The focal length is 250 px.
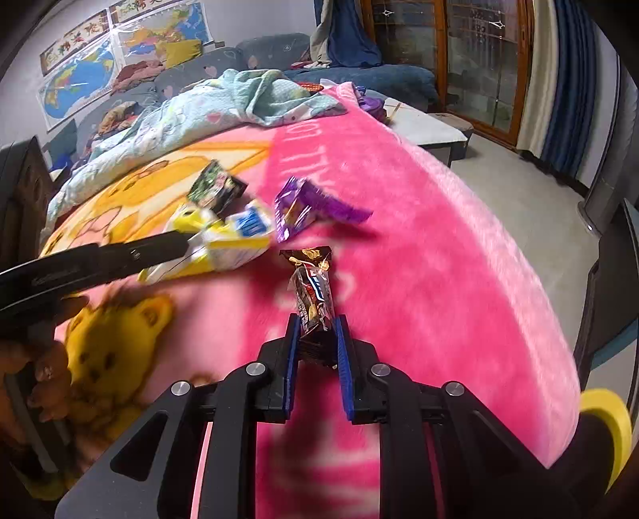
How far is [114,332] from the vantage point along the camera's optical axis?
0.447ft

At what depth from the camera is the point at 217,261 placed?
0.471 feet

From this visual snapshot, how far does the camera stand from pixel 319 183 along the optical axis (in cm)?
21.3

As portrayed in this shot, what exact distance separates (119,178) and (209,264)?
47.2cm

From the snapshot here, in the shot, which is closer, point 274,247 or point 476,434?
point 476,434

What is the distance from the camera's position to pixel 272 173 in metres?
0.24

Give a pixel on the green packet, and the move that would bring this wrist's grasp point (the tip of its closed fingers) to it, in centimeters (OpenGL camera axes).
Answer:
(216, 188), offset (-9.5, 10.5, -7.7)

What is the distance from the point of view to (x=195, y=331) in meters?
0.13

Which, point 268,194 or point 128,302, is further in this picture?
point 268,194

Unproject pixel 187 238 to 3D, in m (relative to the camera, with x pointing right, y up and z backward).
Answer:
(-0.085, 0.015, -0.144)

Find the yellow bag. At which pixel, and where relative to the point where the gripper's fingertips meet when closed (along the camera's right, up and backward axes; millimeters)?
[224, 244], offset (-57, 47, -10)

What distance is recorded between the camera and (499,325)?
105mm

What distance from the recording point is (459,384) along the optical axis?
6.5 cm

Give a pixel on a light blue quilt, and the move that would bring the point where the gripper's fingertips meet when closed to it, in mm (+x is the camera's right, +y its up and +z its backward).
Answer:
[224,104], offset (-176, 333, -238)

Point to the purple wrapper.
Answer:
[308,208]

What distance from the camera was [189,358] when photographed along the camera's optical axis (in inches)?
4.75

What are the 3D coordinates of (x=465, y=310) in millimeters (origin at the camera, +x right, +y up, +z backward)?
(82, -27, -117)

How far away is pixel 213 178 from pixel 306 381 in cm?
20.1

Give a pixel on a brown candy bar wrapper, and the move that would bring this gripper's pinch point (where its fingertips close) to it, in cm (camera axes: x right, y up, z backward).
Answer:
(314,288), offset (-0.3, 2.3, 0.5)

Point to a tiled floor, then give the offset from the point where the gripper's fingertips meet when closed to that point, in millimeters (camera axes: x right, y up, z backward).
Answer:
(519, 176), offset (1308, 591, -977)

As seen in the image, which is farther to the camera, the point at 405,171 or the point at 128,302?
the point at 405,171

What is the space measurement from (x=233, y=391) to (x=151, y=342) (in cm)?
10.6

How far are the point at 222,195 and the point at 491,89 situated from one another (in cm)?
234.2
